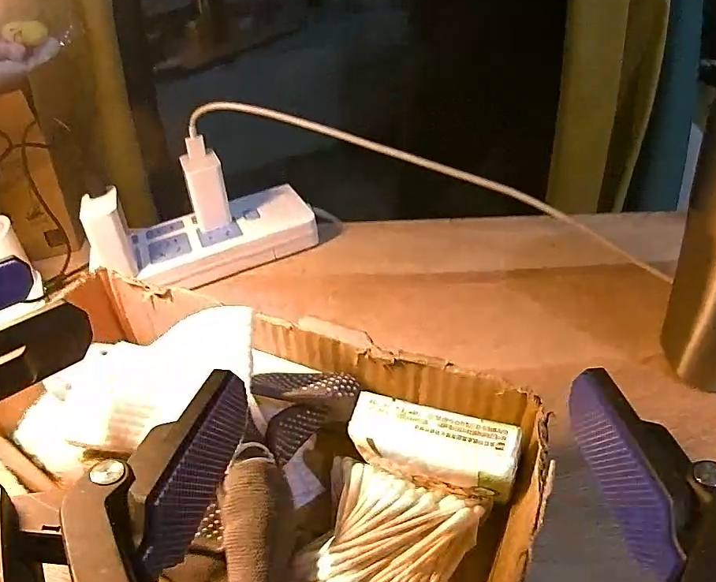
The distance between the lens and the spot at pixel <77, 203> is 417 mm.
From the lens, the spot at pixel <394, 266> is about 364 mm away.
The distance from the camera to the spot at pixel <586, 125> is 708 mm.
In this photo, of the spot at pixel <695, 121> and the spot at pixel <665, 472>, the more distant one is the spot at pixel <695, 121>.
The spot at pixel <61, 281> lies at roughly 369 mm from the camera.
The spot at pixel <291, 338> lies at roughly 221 mm from the camera.
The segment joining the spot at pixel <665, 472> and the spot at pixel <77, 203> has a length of 494 mm.
